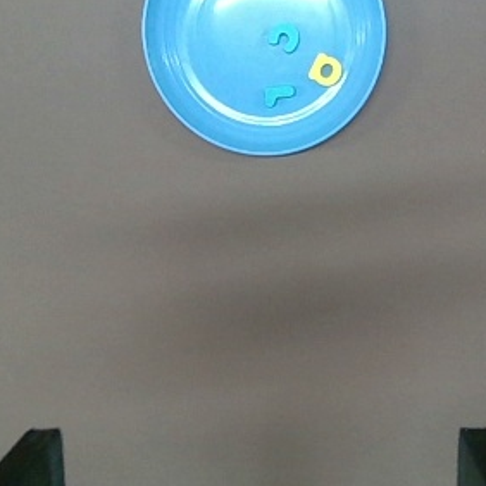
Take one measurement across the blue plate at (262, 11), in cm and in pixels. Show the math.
Real size: about 19.6 cm
Edge pixels: (143, 31), (385, 31)
Size in pixels = 385 - 143 = 242 px
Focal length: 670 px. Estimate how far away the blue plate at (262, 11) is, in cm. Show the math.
Depth = focal length * real size / size in pixels = 670 * 19.6 / 242 = 54.3 cm
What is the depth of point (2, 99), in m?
0.579
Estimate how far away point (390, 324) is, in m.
0.618
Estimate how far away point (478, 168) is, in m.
0.586
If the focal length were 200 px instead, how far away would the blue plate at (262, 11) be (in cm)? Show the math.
Depth = focal length * real size / size in pixels = 200 * 19.6 / 242 = 16.2 cm
